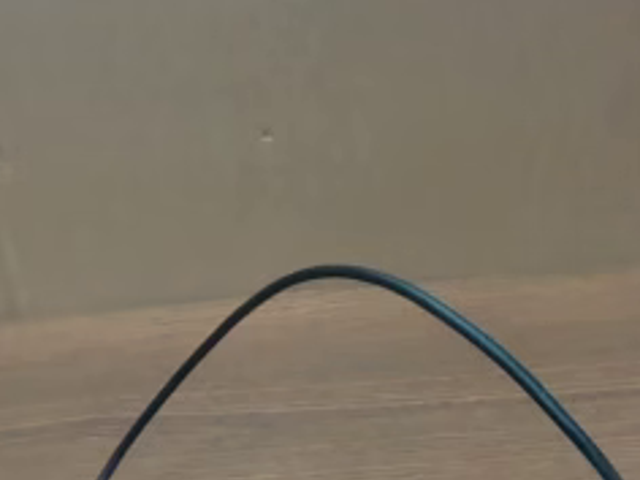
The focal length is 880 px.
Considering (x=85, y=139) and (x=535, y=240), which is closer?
(x=85, y=139)

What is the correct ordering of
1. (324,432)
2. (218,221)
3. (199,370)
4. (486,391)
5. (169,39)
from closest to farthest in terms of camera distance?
1. (324,432)
2. (486,391)
3. (199,370)
4. (169,39)
5. (218,221)

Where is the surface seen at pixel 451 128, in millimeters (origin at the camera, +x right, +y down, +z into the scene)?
(87, -74, 614)

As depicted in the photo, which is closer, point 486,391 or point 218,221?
point 486,391

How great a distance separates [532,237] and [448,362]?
0.507ft

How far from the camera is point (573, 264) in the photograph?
653mm

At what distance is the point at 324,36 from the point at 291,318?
186 millimetres

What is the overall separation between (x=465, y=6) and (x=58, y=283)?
336mm

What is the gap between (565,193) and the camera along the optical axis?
2.086 ft

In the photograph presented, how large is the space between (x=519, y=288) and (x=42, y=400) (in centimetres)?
33.2

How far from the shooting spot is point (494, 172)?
627 millimetres

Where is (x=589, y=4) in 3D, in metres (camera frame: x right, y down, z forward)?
(0.171, -0.149, 0.595)

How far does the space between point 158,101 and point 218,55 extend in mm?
50

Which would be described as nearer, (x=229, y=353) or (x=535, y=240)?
(x=229, y=353)

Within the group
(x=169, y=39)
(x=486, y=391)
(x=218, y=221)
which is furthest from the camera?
(x=218, y=221)

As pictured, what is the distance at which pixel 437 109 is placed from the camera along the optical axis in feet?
1.999

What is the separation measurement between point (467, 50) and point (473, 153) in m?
0.069

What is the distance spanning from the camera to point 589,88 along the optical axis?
0.613 metres

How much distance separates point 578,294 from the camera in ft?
2.007

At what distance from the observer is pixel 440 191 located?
0.628 metres

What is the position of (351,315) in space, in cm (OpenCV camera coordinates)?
(2.0, 5.2, 59.7)

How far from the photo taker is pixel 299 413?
0.482 meters

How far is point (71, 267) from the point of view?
0.625 meters
